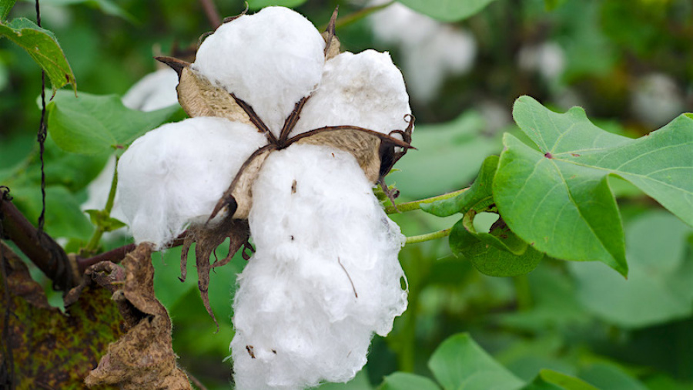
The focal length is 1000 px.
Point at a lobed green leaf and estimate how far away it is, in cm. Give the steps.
Position in the image: (98, 122)
Opposite edges: (48, 123), (179, 108)
Apparent size = √((179 - 48)² + (123 - 108)²) = 132 px
True size ≈ 4.4 cm
Depth = focal length × true size / apparent size = 1000 × 4.4 / 132 = 33.3 cm
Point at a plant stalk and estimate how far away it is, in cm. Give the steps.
Position in the image: (419, 203)
Opposite edges: (385, 212), (468, 189)
Apparent size = √((468 - 385)² + (212 - 189)²) = 86 px
True size ≈ 2.3 cm
Depth = focal length × true size / apparent size = 1000 × 2.3 / 86 = 26.7 cm
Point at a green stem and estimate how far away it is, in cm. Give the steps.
Position in the image: (108, 213)
Opposite edges: (90, 252), (117, 156)
Apparent size = √((117 - 90)² + (252 - 156)²) = 100 px
True size ≈ 3.2 cm
Depth = focal length × true size / apparent size = 1000 × 3.2 / 100 = 32.0 cm
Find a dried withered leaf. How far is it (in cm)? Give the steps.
Position in the image: (208, 248)
Opposite edges: (200, 297), (229, 216)
Apparent size = √((229 - 200)² + (297 - 216)²) = 86 px
True size ≈ 2.2 cm
Depth = focal length × true size / apparent size = 1000 × 2.2 / 86 = 25.6 cm
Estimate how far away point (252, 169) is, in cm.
25.6
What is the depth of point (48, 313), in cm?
30.2
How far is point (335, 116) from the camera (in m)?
0.26
